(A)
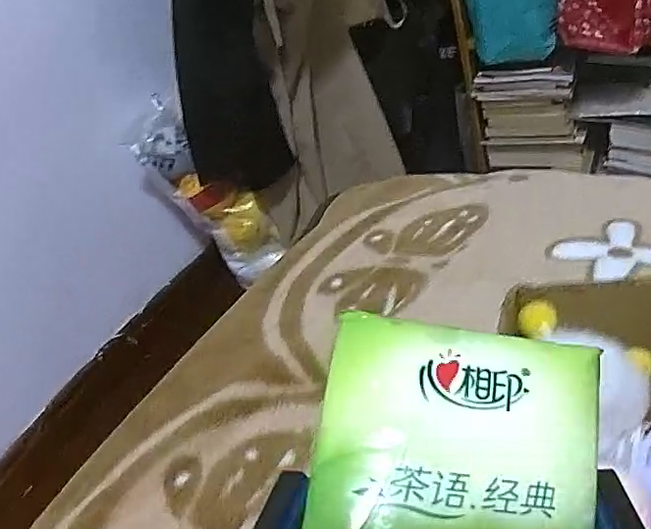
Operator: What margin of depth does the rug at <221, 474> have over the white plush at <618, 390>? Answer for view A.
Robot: 15.4 centimeters
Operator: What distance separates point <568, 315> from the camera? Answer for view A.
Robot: 24.4 centimeters
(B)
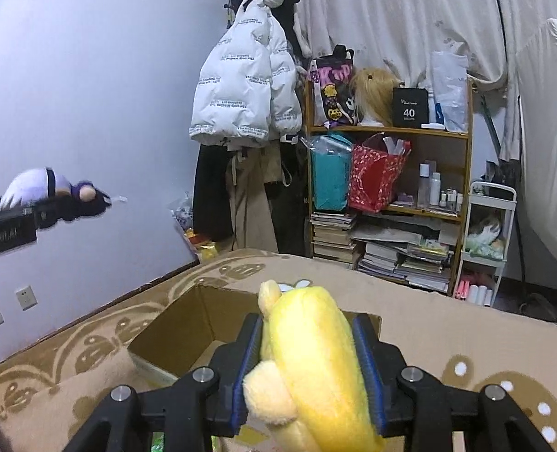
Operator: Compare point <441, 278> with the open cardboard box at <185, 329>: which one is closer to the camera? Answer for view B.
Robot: the open cardboard box at <185, 329>
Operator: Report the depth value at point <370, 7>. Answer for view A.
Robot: 110.7 centimeters
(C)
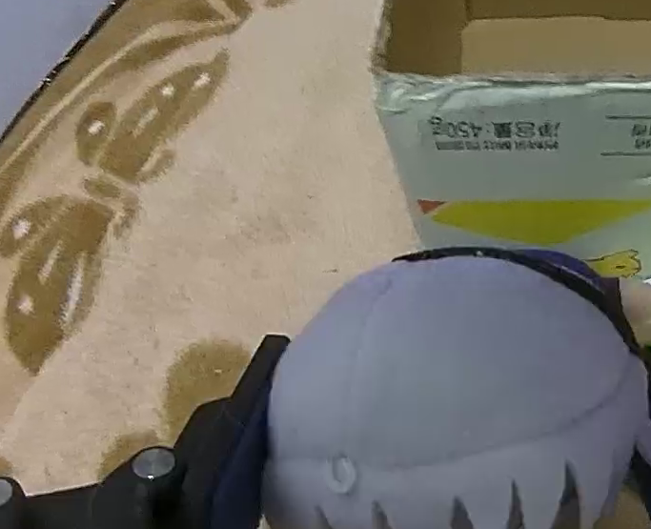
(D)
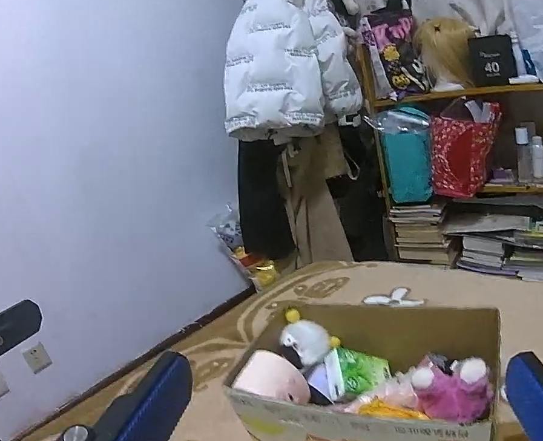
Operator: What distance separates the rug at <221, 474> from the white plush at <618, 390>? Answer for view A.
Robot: 25.6 centimeters
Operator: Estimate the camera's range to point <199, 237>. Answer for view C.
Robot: 25.3 centimeters
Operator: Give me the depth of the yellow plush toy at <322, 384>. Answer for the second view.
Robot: 6.8 centimeters
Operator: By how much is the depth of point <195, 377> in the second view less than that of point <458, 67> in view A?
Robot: 109.3 centimeters
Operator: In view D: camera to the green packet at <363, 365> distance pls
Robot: 36.2 centimeters
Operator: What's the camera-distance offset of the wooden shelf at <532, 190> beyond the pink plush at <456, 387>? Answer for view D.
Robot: 70.7 centimeters
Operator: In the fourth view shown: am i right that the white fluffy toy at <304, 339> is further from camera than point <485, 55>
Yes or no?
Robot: no
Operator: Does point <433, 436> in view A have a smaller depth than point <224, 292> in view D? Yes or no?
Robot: yes
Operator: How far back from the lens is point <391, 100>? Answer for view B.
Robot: 101.3 centimeters
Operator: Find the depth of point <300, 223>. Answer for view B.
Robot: 140.5 centimeters
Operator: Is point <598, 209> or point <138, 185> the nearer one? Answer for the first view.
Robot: point <598, 209>
